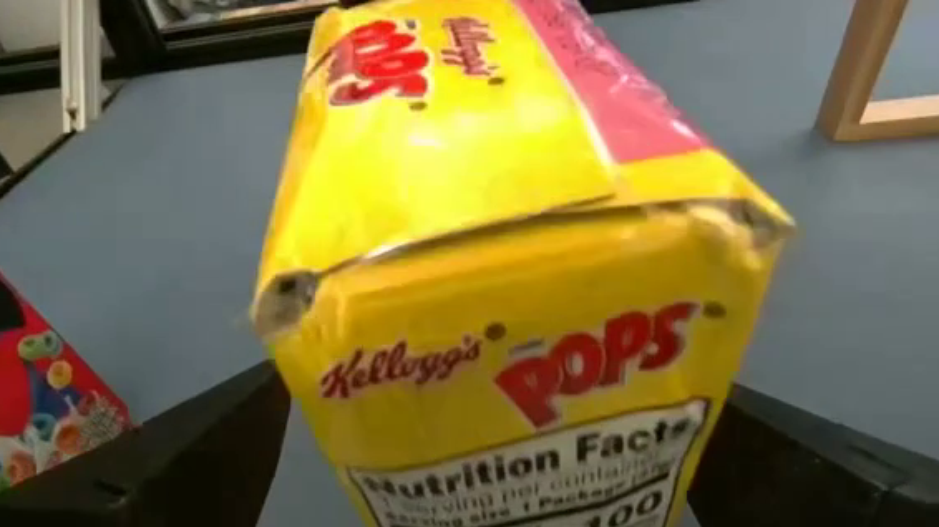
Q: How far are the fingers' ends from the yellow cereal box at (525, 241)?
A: Distance from the claw tips to the yellow cereal box is estimated at 69 mm.
